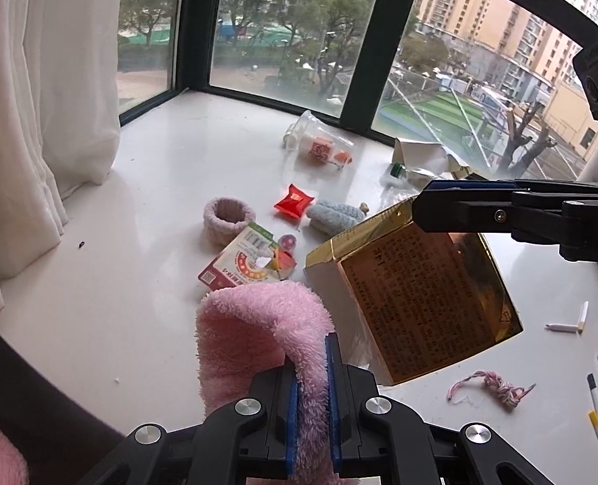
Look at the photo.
Which has the larger distance to the camera, the spot at pixel (214, 318) or the spot at pixel (80, 60)?
(1) the spot at pixel (80, 60)
(2) the spot at pixel (214, 318)
(1)
Distance of the spot at pixel (220, 283) from the lens?
(1) 20.2 centimeters
(2) 37.8 centimeters
(2)
Along the camera's depth axis, how much farther is the spot at pixel (412, 100) than the spot at pixel (42, 292)?
(1) 16.8 centimeters
(2) 38.8 centimeters
(3) 25.5 centimeters
(4) 59.0 centimeters
(2)
What's the spatial distance between the spot at pixel (214, 318) and the spot at pixel (412, 100)?
(1) 42.7 centimeters
(2) 77.8 centimeters
(2)
Roughly how far is the spot at pixel (550, 92) from the spot at pixel (42, 292) in the actual scene?
(1) 107.6 centimeters
(2) 52.0 centimeters
(1)
From the spot at pixel (148, 58), how far is the spot at pixel (220, 283)?
(1) 40.6 centimeters
(2) 65.8 centimeters
(2)
Find the distance between the spot at pixel (148, 58) and the camera.
(1) 35.7 centimeters
(2) 65.7 centimeters
(3) 19.4 centimeters
(2)
